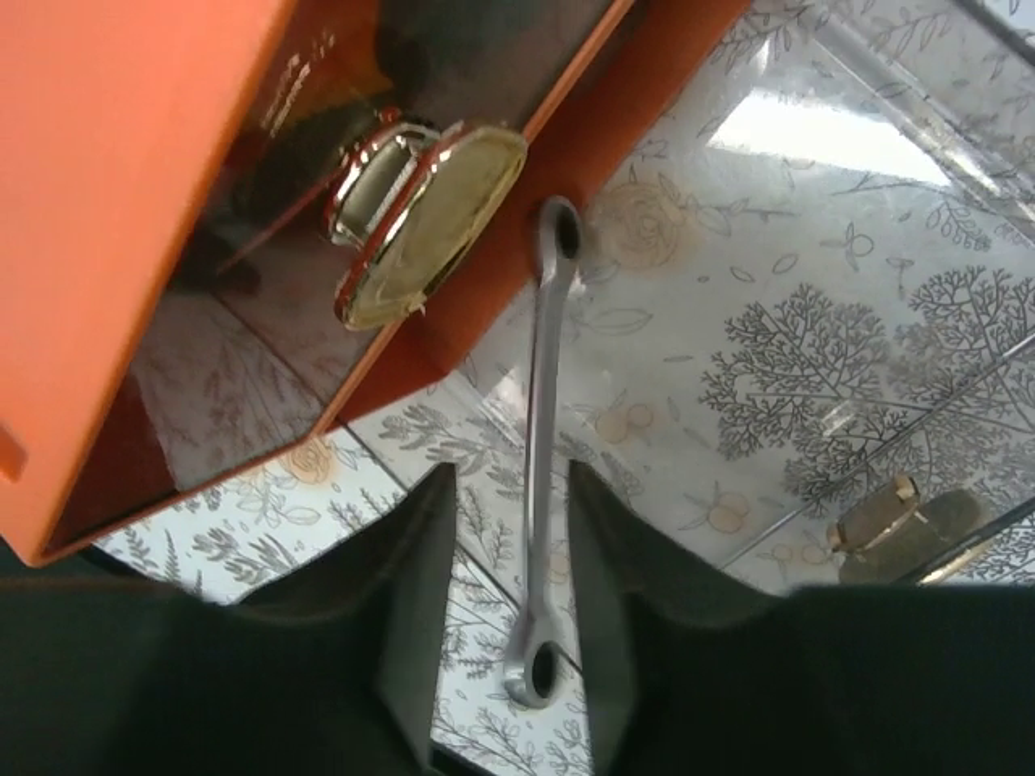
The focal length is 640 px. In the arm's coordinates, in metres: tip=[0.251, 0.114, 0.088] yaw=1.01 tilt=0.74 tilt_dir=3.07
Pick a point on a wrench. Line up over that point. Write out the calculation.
Wrench: at (558, 251)
Where the gripper would land: (602, 404)
Offset right in the image ≈ -0.012 m
Offset up in the image ≈ 0.051 m
Image right, in the arm's axes = (cos(yaw), sin(yaw)) = (cos(1.01), sin(1.01)) = (0.532, 0.847)
Image up, in the arm's axes = (-sin(yaw), cos(yaw)) = (-0.847, 0.532)
Move = offset right × image right + offset up × image up = -0.012 × (0.532, 0.847) + 0.051 × (-0.847, 0.532) = (-0.050, 0.017) m
New position = tip + move = (0.251, 0.114) + (-0.050, 0.017) = (0.201, 0.131) m
Distance to move = √((-0.050)² + 0.017²) = 0.053 m
Lined up to begin with (within 0.02 m)? 0.053 ≥ 0.02, so no
